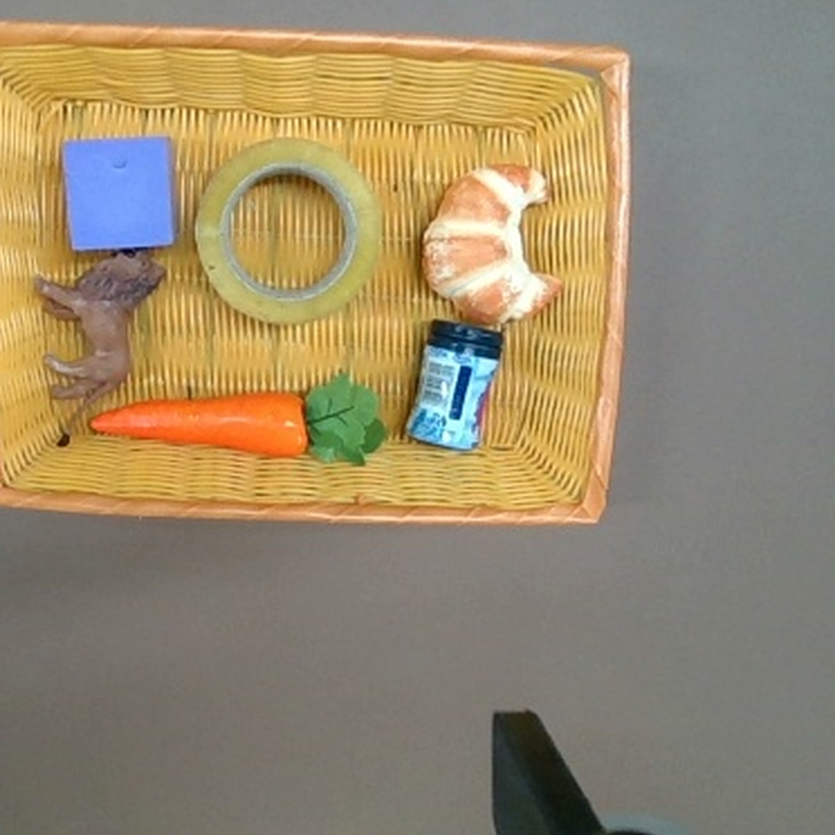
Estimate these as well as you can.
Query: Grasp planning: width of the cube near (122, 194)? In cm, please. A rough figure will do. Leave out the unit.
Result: 6
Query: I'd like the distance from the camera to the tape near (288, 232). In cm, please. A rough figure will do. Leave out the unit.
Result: 57
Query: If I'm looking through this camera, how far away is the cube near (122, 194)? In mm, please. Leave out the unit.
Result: 500
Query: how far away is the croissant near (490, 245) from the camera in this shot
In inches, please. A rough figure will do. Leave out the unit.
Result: 21
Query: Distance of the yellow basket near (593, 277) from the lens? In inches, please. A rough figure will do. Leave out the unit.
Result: 21
